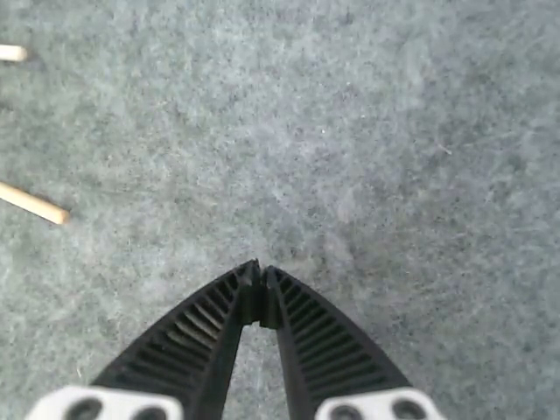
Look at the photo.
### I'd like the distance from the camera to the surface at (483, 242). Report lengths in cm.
Roughly 12.8 centimeters

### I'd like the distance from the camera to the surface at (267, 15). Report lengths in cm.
Roughly 14.6 centimeters

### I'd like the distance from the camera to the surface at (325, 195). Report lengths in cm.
Roughly 13.5 centimeters

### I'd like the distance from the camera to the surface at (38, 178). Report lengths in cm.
Roughly 14.9 centimeters

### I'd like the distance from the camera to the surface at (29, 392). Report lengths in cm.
Roughly 14.1 centimeters

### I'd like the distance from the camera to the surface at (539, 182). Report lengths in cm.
Roughly 12.8 centimeters

